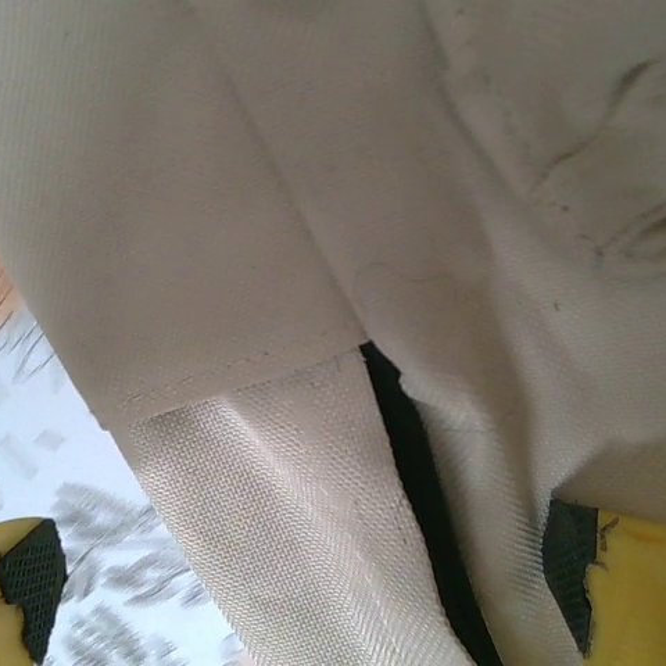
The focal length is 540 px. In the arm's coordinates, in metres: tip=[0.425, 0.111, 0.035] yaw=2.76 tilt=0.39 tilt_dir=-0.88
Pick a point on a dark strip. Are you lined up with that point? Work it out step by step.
Dark strip: pixel (419, 473)
Where the gripper would land: (321, 509)
Error right in the picture ≈ 0.017 m
Error up in the picture ≈ 0.004 m
Picture right, in the arm's axes = (cos(yaw), sin(yaw)) = (cos(2.76), sin(2.76)) = (-0.928, 0.372)
Picture up, in the arm's axes = (-sin(yaw), cos(yaw)) = (-0.372, -0.928)
Move = error right × picture right + error up × picture up = 0.017 × (-0.928, 0.372) + 0.004 × (-0.372, -0.928) = (-0.017, 0.003) m
New position = tip + move = (0.425, 0.111) + (-0.017, 0.003) = (0.408, 0.114) m
Distance to move = √((-0.017)² + 0.003²) = 0.017 m
Lined up (within 0.02 m)? 0.017 < 0.02, so yes
